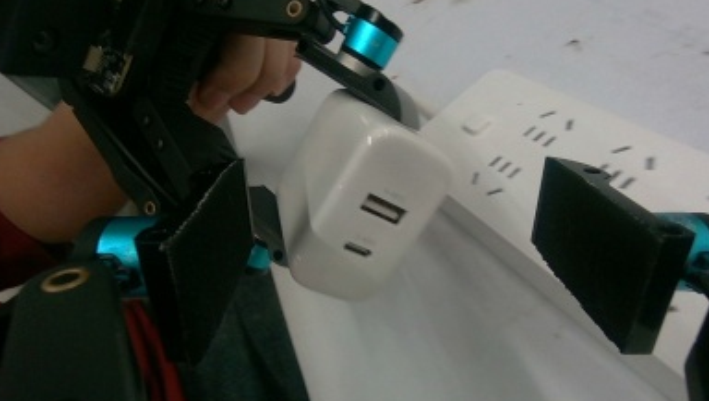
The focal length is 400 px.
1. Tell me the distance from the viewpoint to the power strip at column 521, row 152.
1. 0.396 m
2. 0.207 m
2. 0.207 m
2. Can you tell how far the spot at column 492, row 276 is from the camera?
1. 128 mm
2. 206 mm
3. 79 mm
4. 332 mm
2. 206 mm
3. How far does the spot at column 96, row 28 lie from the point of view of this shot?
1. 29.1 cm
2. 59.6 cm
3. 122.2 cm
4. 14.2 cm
4. 14.2 cm
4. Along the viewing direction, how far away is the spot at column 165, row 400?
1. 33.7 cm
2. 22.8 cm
1. 33.7 cm
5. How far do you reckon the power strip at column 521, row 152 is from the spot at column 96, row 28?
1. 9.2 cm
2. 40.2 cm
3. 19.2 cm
3. 19.2 cm
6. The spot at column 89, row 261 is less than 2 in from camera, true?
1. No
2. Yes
1. No
